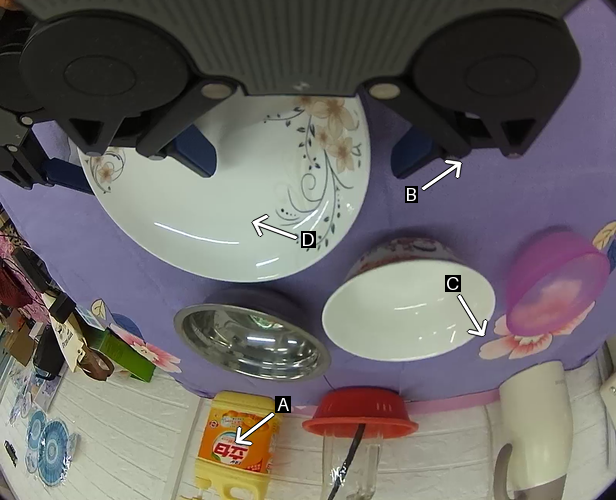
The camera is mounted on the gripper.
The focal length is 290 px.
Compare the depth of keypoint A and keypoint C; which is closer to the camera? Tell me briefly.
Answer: I'd say keypoint C.
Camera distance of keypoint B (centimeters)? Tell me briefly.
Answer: It's about 14.3 centimetres away.
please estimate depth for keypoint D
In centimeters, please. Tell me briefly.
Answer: 18.6 centimetres or so.
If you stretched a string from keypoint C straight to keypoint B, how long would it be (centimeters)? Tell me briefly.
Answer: Somewhere around 21.1 centimetres.
